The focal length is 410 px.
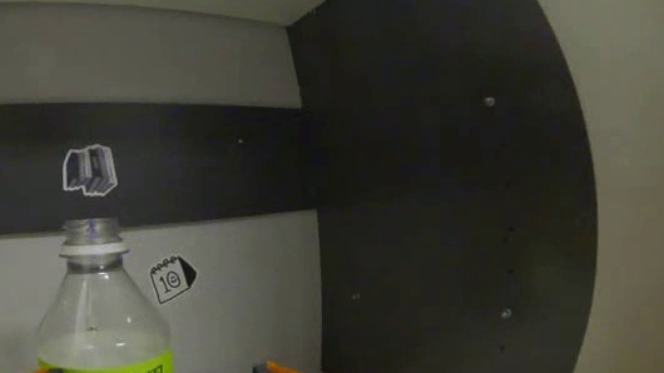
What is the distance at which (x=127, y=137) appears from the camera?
28.7 cm

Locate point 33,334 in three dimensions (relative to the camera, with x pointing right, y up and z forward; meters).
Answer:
(-0.211, -0.135, 0.220)

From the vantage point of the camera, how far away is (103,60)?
0.281m

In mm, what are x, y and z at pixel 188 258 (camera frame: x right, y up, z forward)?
(-118, -70, 316)

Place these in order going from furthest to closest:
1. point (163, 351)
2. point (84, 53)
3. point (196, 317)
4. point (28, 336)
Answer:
1. point (196, 317)
2. point (84, 53)
3. point (28, 336)
4. point (163, 351)

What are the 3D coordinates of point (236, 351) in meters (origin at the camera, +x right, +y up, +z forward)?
(-0.078, -0.177, 0.344)

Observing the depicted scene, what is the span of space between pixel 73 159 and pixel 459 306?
0.326 m

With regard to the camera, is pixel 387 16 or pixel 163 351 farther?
pixel 387 16

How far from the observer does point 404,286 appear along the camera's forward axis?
0.336m

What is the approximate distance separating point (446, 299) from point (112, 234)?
0.255m

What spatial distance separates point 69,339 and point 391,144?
0.947 ft

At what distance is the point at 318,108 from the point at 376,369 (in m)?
0.297

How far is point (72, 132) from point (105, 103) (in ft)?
0.133

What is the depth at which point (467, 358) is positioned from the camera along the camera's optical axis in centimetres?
28.0

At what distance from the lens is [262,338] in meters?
0.365

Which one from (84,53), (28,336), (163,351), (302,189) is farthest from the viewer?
(302,189)

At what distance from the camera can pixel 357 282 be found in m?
0.378

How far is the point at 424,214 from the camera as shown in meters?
0.320

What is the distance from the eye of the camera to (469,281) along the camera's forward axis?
28.6cm

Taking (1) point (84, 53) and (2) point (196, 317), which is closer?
(1) point (84, 53)

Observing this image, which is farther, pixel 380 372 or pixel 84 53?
pixel 380 372

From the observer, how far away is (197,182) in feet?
1.072

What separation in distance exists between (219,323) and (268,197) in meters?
0.141
